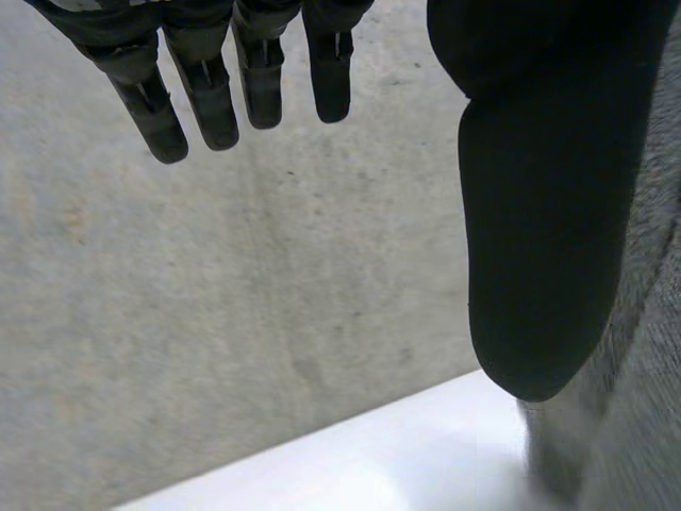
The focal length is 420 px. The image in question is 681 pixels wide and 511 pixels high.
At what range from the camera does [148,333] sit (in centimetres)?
60.7

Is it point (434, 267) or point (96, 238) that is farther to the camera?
point (434, 267)

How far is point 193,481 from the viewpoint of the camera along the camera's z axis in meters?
0.603

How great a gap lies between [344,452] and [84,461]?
35.9 cm

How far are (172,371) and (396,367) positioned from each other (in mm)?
371

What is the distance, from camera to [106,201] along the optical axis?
0.597 meters

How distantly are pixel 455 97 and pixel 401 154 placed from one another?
178 millimetres

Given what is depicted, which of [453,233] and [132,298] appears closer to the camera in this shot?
[132,298]

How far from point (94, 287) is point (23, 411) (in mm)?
181

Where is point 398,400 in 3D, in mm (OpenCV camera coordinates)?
(100, 250, 734)

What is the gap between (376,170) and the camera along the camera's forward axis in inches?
29.50

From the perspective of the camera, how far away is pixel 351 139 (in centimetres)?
73.6

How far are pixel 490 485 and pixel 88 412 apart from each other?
53.6 centimetres

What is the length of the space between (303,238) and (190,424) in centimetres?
33.3

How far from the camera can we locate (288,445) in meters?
0.653

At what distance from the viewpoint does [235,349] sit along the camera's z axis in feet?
2.129

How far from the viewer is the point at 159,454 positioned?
603 millimetres

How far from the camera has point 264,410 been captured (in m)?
0.659

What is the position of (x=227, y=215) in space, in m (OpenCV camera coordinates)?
(-0.179, -0.068, 0.655)

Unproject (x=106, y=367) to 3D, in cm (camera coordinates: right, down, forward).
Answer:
(-33.2, 15.4, 58.6)

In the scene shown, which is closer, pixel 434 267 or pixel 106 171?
pixel 106 171
